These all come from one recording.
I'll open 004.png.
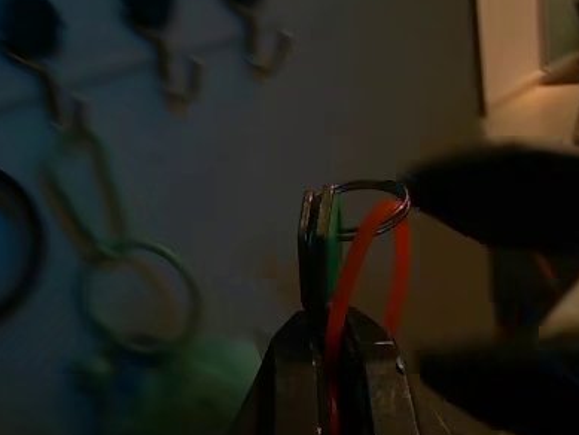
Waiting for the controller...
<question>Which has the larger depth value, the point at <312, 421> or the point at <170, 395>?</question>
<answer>The point at <170, 395>.</answer>
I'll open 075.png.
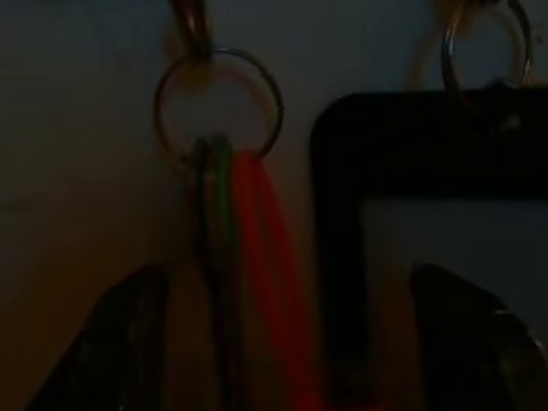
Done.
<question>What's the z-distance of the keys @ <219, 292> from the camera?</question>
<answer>0.128 meters.</answer>
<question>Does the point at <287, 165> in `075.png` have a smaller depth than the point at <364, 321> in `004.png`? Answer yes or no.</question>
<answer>No.</answer>
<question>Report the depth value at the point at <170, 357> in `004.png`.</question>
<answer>0.201 meters.</answer>
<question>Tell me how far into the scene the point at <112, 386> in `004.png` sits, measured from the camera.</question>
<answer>0.202 meters.</answer>
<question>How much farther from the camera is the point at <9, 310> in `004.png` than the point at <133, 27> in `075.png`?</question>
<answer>0.055 meters.</answer>
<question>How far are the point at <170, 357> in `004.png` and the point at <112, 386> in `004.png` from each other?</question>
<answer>0.023 meters.</answer>
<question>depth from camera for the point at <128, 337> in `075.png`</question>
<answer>0.086 meters.</answer>
